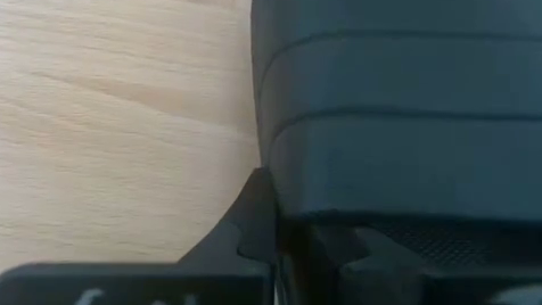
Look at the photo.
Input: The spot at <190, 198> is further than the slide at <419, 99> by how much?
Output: approx. 4.6 cm
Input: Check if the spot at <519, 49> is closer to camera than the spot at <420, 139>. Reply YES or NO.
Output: NO
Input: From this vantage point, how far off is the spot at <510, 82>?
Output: approx. 12.1 cm
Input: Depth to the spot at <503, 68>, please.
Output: approx. 12.3 cm
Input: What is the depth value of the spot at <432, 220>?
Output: approx. 9.7 cm
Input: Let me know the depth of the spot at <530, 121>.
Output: approx. 11.6 cm
